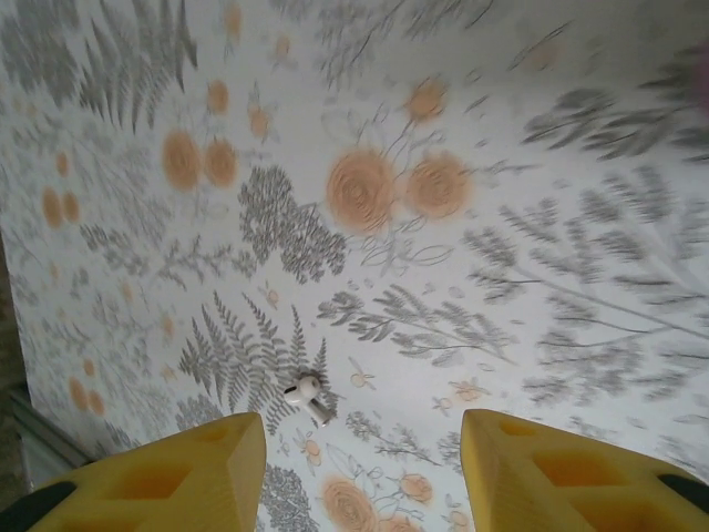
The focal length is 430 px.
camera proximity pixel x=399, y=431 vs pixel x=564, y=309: Pixel x=564, y=309.
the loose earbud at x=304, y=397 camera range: 25.5 centimeters.
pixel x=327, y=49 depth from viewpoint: 21.4 centimeters.
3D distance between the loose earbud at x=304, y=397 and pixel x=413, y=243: 11.6 centimeters.
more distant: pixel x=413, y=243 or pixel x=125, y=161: Pixel x=125, y=161.
